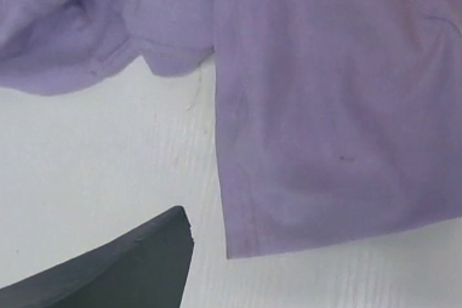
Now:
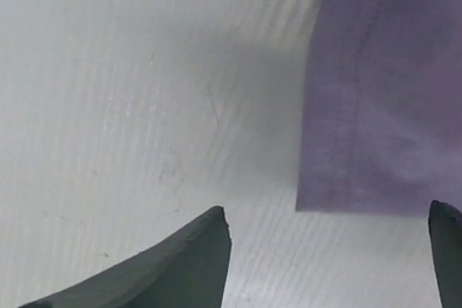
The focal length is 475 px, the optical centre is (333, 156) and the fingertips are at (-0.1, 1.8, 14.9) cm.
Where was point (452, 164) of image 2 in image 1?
[313, 205]
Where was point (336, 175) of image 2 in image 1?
[247, 230]
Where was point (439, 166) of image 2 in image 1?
[306, 209]
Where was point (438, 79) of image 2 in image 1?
[281, 152]
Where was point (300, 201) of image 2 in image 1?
[228, 252]
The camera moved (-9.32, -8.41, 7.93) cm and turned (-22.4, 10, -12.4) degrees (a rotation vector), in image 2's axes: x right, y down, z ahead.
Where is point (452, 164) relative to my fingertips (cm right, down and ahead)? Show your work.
In image 1: (313, 205)
Lens distortion: small
With the camera's turn undone = (313, 205) rotated by (22.4, -10, 12.4) degrees = (236, 0)
Parallax in x = 236 - 452 = -216 px
Pixels from centre = 236 - 333 = -97 px
Depth = (focal length * move right - pixels from centre * move ahead) / parallax = (475 * (-9.32) - (-97) * 7.93) / (-216) = (-4427 - (-769.21)) / (-216) = -3657.79 / (-216) = 16.9 cm
Right of the camera = (x - centre x) * depth / focal length = (452 - 333) * 16.9 / 475 = 4.2 cm
Down from the camera = (y - centre y) * depth / focal length = (164 - 156) * 16.9 / 475 = 0.3 cm
From the fingertips = (right, down, depth) - fingertips = (4.2, 0.3, 16.9) - (-0.1, 1.8, 14.9) = (4.3, -1.5, 2.0) cm
Between the fingers? no
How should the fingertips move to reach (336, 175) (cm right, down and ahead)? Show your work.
In image 1: (247, 230)
Lens distortion: small
With the camera's turn undone = (247, 230) rotated by (22.4, -10, 12.4) degrees = (160, 10)
Parallax in x = 160 - 336 = -176 px
Pixels from centre = 160 - 333 = -173 px
Depth = (focal length * move right - pixels from centre * move ahead) / parallax = (475 * (-9.32) - (-173) * 7.93) / (-176) = (-4427 - (-1371.89)) / (-176) = -3055.11 / (-176) = 17.4 cm
Right of the camera = (x - centre x) * depth / focal length = (336 - 333) * 17.4 / 475 = 0.1 cm
Down from the camera = (y - centre y) * depth / focal length = (175 - 156) * 17.4 / 475 = 0.7 cm
From the fingertips = (right, down, depth) - fingertips = (0.1, 0.7, 17.4) - (-0.1, 1.8, 14.9) = (0.2, -1.1, 2.5) cm
Between the fingers? no
